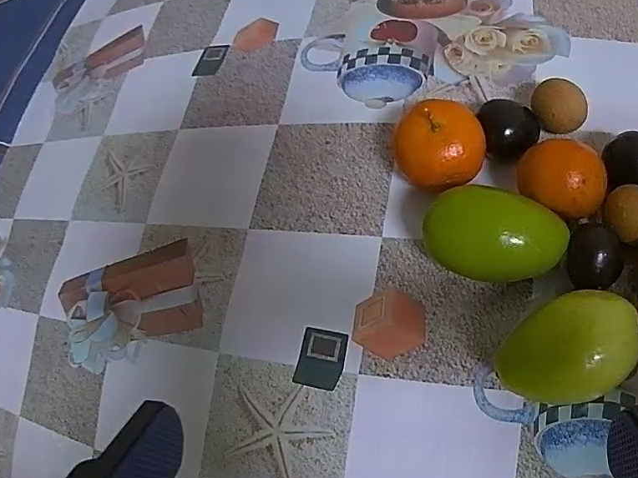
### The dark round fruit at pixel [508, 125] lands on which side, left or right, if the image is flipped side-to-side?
Left

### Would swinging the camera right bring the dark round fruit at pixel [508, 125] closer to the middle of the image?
Yes

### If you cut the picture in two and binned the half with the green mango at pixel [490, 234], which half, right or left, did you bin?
Right

